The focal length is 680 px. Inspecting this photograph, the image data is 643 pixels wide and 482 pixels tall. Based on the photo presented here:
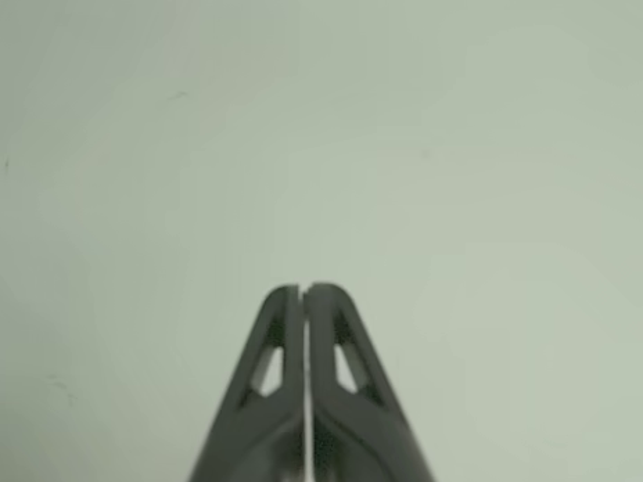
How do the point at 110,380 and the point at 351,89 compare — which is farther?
the point at 110,380

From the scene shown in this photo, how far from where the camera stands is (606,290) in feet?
2.410

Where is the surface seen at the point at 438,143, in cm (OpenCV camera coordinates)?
(11.3, -9.4, 65.6)

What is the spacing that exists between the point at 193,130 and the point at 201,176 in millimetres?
48

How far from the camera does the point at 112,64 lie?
0.616m

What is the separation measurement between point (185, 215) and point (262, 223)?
8.0 cm

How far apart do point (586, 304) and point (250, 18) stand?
1.517 ft

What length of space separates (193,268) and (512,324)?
354 millimetres

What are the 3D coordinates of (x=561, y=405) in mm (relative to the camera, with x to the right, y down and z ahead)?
(285, 194, 809)

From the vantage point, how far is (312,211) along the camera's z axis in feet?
2.259

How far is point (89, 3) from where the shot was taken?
59.0 centimetres

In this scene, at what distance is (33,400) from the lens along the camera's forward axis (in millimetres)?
802

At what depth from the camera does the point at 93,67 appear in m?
0.616

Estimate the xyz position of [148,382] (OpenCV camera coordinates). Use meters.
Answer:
(-0.203, 0.168, 0.789)

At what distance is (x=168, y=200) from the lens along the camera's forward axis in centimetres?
68.0

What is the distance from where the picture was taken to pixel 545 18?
60.3 centimetres

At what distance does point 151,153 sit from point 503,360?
452 millimetres

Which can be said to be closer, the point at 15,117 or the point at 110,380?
the point at 15,117

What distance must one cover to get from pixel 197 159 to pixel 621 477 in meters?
0.662

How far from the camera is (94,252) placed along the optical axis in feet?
2.320
